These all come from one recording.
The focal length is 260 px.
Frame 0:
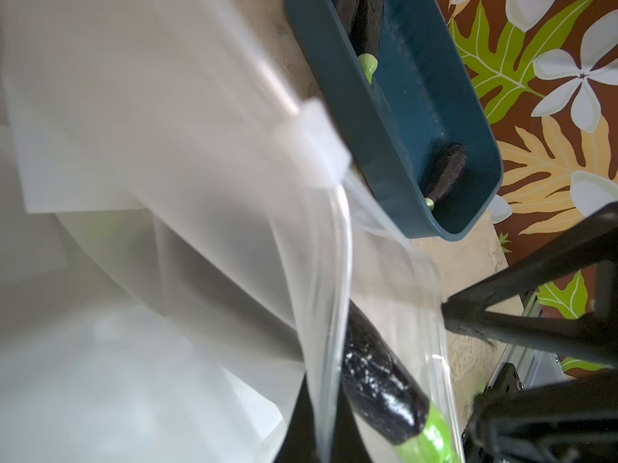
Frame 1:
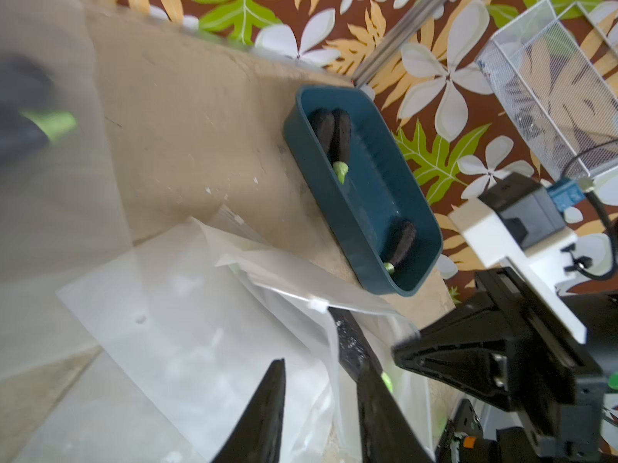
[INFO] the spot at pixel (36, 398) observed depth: 7.7 inches.
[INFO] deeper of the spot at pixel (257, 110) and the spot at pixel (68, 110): The spot at pixel (257, 110).
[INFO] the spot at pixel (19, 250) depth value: 8.5 inches.
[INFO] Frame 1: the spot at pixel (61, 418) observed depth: 7.8 inches.
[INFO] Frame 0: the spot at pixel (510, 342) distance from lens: 4.3 inches.
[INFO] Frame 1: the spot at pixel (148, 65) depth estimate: 13.2 inches.
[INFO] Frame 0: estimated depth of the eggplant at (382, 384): 3.9 inches.
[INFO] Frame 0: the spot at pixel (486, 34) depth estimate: 18.2 inches.
